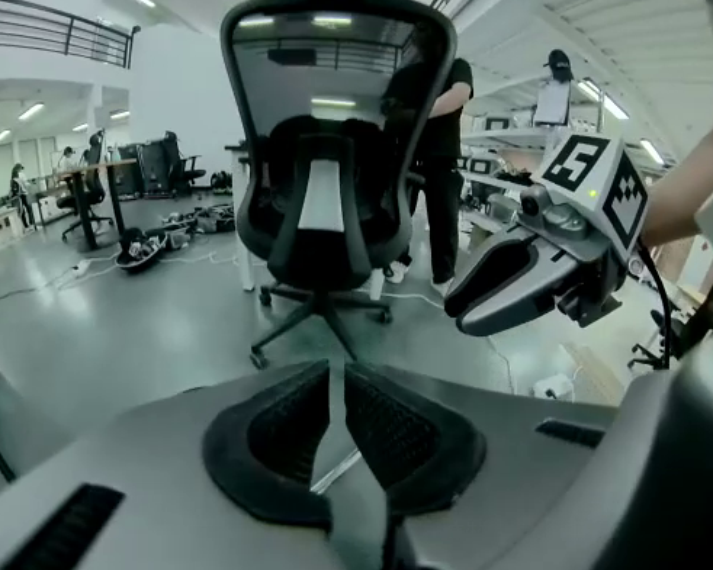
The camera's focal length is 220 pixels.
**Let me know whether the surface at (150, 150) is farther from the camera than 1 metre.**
yes

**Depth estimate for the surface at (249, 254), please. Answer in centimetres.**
around 104.2 centimetres

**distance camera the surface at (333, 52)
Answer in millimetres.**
around 297 millimetres

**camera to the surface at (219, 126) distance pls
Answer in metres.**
around 2.840 metres

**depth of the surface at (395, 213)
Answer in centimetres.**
around 56.9 centimetres

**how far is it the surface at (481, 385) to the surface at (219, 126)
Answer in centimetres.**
around 477.0 centimetres

